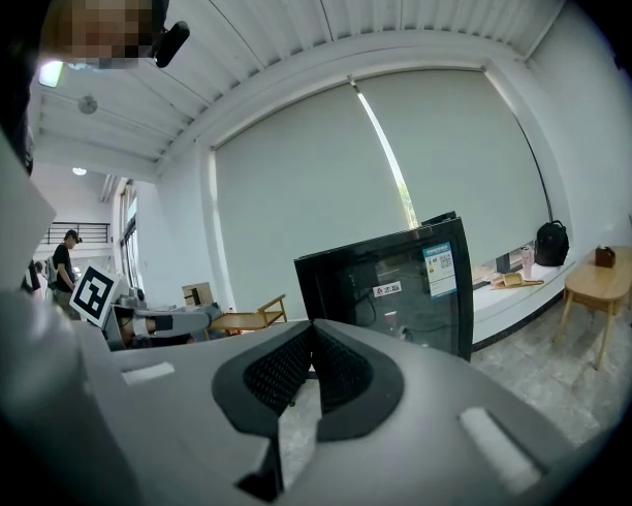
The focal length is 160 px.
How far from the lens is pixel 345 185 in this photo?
1.117 metres

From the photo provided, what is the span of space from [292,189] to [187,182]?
1.321 metres

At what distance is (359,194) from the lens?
3.596ft

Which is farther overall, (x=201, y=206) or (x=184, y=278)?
(x=184, y=278)

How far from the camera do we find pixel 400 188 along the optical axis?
3.322 ft

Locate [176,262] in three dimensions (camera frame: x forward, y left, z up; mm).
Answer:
(1501, 1674, -137)

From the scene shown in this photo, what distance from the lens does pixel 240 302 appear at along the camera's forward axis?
1443 mm

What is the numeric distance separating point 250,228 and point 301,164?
28.50 inches

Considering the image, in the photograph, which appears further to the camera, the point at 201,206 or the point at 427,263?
the point at 201,206

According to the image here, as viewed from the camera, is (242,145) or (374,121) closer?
(374,121)

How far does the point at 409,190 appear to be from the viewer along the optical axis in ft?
3.223

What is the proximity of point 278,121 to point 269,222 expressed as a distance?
1.032 meters

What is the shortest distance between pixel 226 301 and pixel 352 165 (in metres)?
1.648

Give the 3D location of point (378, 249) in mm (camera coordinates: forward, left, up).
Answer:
(303, -126, 7)

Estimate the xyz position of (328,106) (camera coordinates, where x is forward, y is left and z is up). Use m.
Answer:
(1.087, -0.122, 1.320)

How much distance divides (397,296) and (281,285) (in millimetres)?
1120

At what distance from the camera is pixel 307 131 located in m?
1.158

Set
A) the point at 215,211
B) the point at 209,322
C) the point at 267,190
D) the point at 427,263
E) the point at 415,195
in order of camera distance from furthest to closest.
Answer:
the point at 215,211, the point at 267,190, the point at 415,195, the point at 427,263, the point at 209,322

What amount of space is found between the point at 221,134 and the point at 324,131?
3.928 ft

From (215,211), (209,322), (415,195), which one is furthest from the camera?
(215,211)

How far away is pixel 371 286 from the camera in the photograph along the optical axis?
0.313 m

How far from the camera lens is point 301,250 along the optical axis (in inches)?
48.77

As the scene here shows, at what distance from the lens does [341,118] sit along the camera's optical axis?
107.2 centimetres
